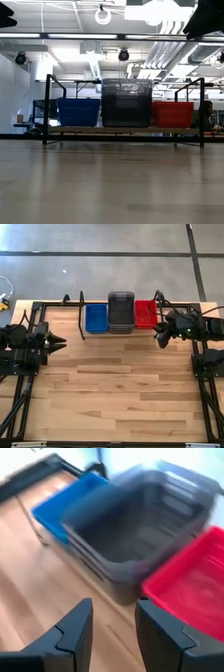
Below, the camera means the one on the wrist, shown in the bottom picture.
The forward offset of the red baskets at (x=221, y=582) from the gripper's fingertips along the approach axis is 21.1 centimetres.
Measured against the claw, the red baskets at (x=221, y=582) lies right.
